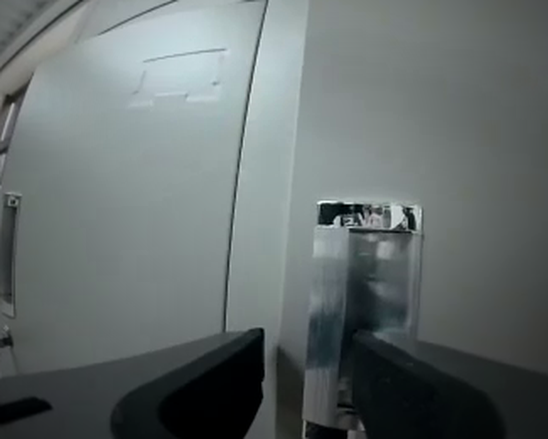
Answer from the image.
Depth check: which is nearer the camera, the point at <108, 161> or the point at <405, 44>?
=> The point at <405, 44>
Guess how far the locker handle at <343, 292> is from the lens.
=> 9.9 centimeters
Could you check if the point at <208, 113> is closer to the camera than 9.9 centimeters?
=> No
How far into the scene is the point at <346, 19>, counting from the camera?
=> 11.8 centimeters
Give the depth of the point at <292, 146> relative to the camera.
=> 11.9 centimeters
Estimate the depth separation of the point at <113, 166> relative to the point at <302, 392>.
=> 5.1 centimeters
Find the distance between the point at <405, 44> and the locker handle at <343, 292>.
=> 12.8 centimeters
